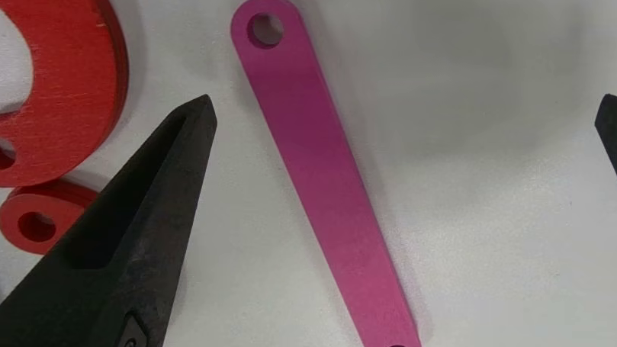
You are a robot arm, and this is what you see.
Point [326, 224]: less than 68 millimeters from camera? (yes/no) no
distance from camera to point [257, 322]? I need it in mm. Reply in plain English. The estimated depth of point [257, 322] from the camera is 169 millimeters.
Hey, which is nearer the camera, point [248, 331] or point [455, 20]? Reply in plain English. Comparing point [248, 331] with point [455, 20], the nearer to the camera is point [455, 20].
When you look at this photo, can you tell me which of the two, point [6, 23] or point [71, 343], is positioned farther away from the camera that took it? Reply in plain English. Comparing point [6, 23] with point [71, 343], the object at greater depth is point [6, 23].
